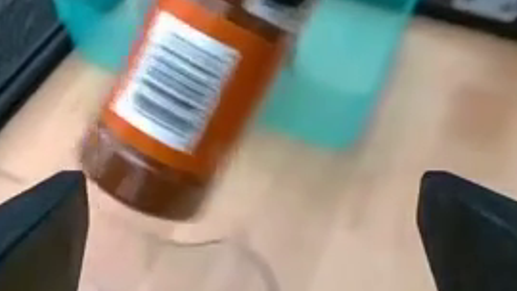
the orange label real width (centimeters): 3.8
